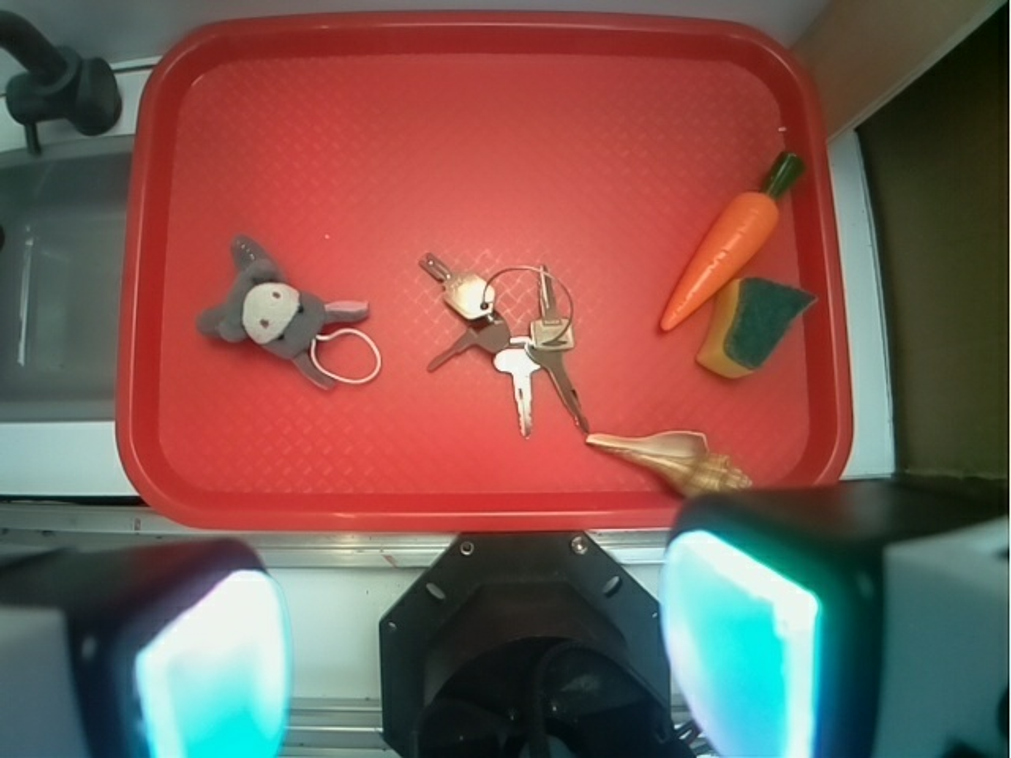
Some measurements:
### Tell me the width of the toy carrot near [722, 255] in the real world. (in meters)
About 0.028 m across.

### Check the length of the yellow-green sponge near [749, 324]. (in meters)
Around 0.061 m long.

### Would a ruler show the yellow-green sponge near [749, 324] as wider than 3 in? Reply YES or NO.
NO

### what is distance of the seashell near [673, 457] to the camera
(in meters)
Its depth is about 0.280 m.

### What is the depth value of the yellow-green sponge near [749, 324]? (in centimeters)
I'd estimate 28.1 cm.

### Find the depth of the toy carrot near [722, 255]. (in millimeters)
Maybe 285 mm.

